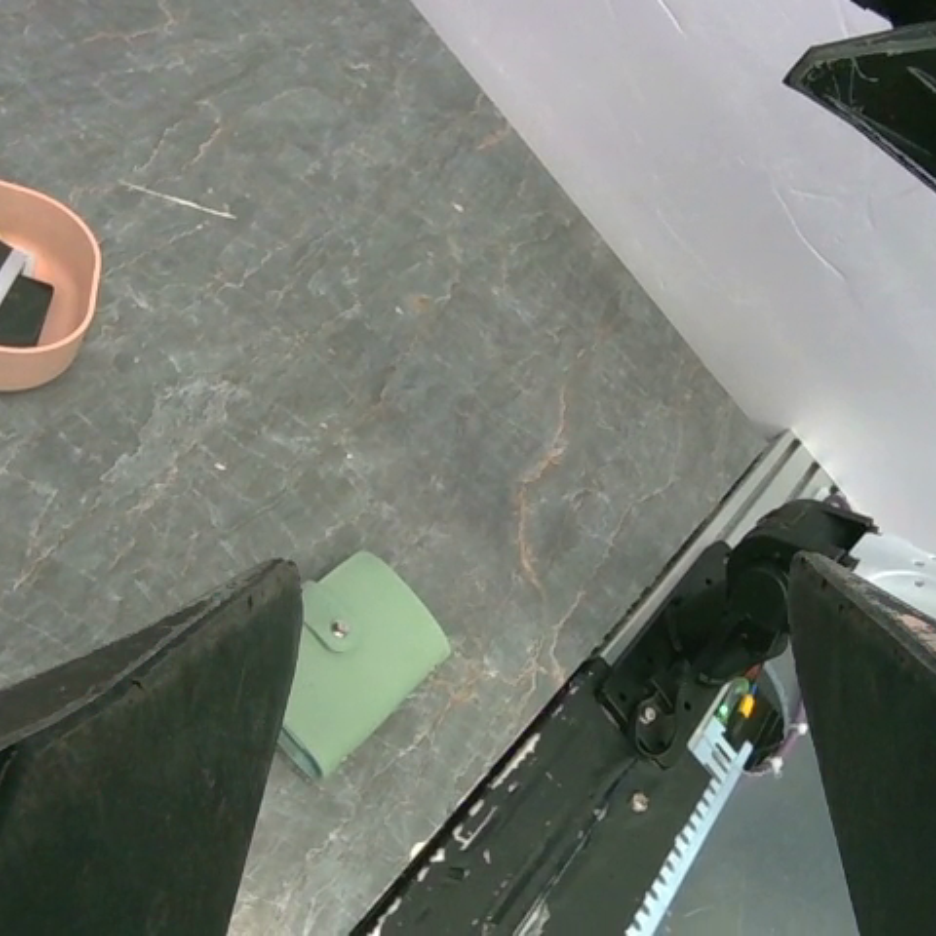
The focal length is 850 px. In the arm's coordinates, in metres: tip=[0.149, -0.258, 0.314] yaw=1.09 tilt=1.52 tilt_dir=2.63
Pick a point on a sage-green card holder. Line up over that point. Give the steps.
Sage-green card holder: at (375, 642)
Going straight down, the gripper lands at: (141, 871)
Error right in the picture ≈ 0.083 m
Error up in the picture ≈ 0.116 m
Picture right, in the arm's axes = (cos(yaw), sin(yaw)) = (cos(1.09), sin(1.09)) = (0.462, 0.887)
Picture up, in the arm's axes = (-sin(yaw), cos(yaw)) = (-0.887, 0.462)
Move = error right × picture right + error up × picture up = 0.083 × (0.462, 0.887) + 0.116 × (-0.887, 0.462) = (-0.065, 0.127) m
Goal = tip + move = (0.149, -0.258) + (-0.065, 0.127) = (0.084, -0.131) m
Distance to move = √((-0.065)² + 0.127²) = 0.143 m
Lined up to begin with (within 0.02 m)? 0.143 ≥ 0.02, so no
